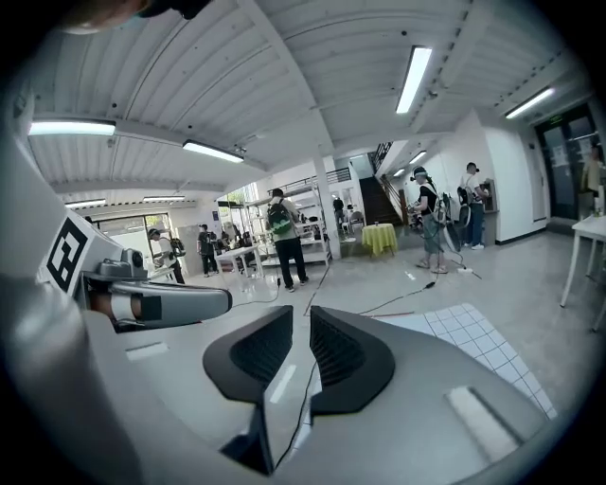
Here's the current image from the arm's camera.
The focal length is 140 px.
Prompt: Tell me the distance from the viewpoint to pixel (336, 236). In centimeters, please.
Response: approximately 337.5 centimeters

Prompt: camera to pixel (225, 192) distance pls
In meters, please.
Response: approximately 4.392 meters

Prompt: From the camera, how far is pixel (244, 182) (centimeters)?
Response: approximately 410.6 centimeters

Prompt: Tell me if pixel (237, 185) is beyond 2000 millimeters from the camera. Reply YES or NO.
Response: YES

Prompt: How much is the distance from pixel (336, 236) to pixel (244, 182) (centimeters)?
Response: approximately 320.6 centimeters

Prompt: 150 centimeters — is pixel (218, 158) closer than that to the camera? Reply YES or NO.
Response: NO

